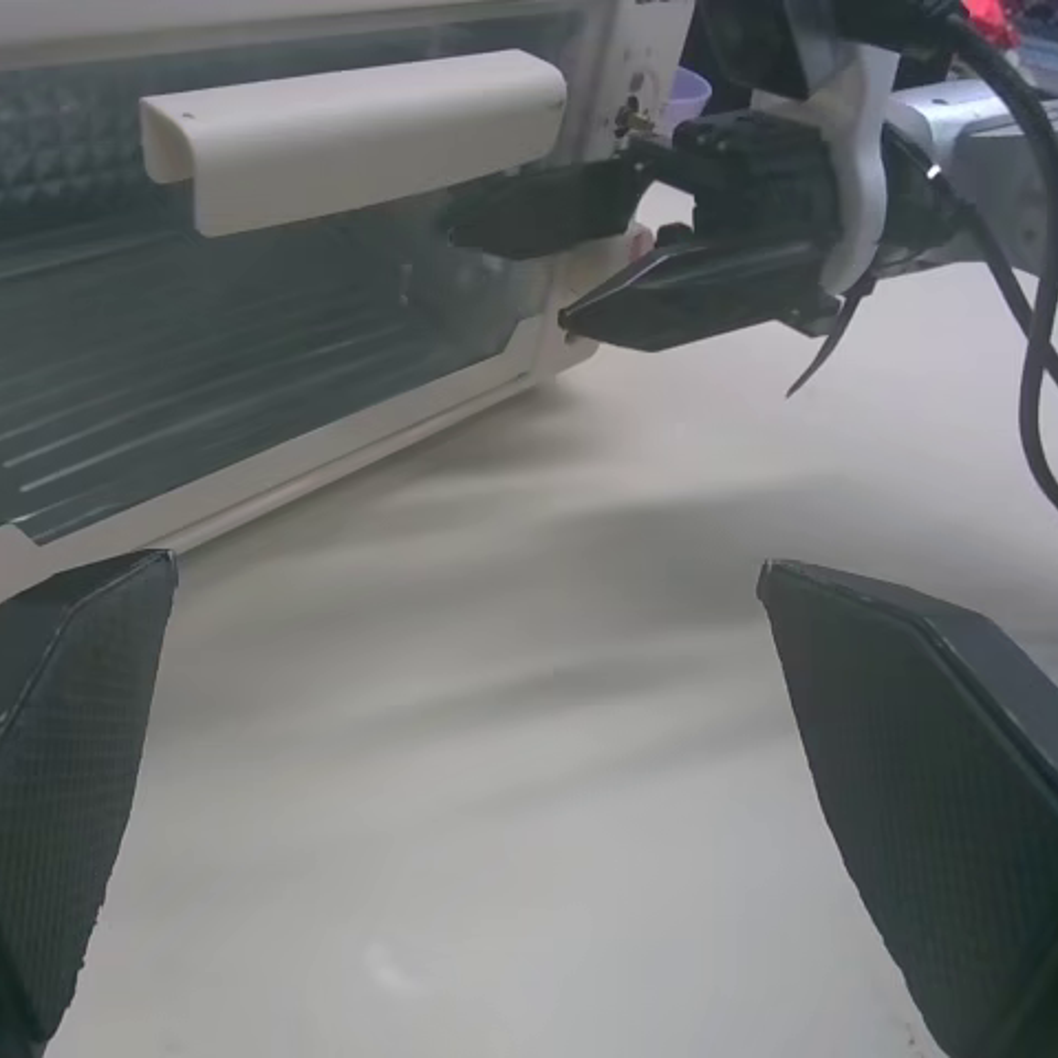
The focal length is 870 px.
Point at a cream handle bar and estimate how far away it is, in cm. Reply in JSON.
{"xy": [358, 133], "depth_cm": 20.4}
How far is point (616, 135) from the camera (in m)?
0.300
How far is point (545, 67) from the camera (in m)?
0.237
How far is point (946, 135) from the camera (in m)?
0.263
